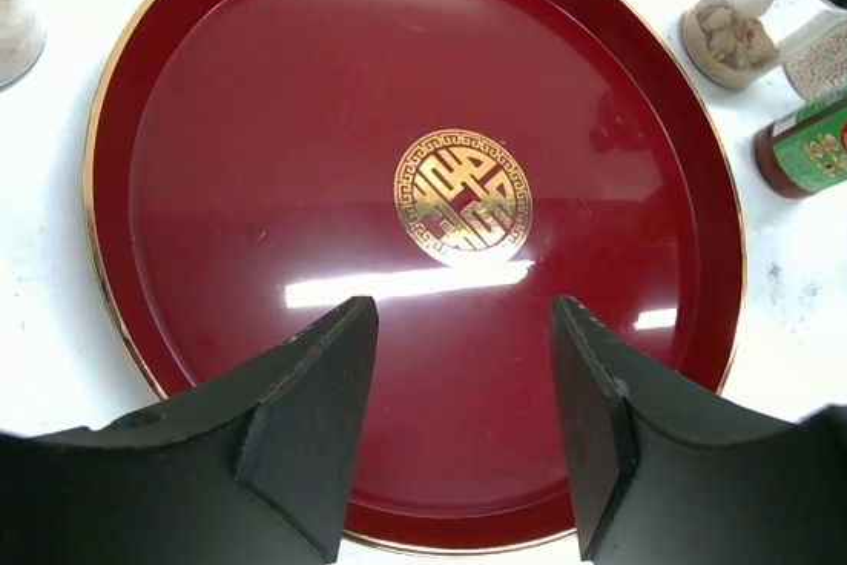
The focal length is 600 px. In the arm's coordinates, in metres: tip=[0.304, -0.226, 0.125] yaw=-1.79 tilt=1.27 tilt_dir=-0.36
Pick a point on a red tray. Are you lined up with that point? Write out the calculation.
Red tray: at (387, 100)
Spot straight below the gripper: (359, 371)
Gap right in the picture ≈ 0.004 m
Gap up in the picture ≈ 0.127 m
Picture right, in the arm's axes = (cos(yaw), sin(yaw)) = (cos(-1.79), sin(-1.79)) = (-0.217, -0.976)
Picture up, in the arm's axes = (-sin(yaw), cos(yaw)) = (0.976, -0.217)
Move = gap right * picture right + gap up * picture up = 0.004 * (-0.217, -0.976) + 0.127 * (0.976, -0.217) = (0.123, -0.031) m
Goal = tip + move = (0.304, -0.226) + (0.123, -0.031) = (0.427, -0.257) m
Distance to move = sqrt(0.123^2 + (-0.031)^2) = 0.127 m
Lined up (within 0.02 m)? 0.127 >= 0.02, so no
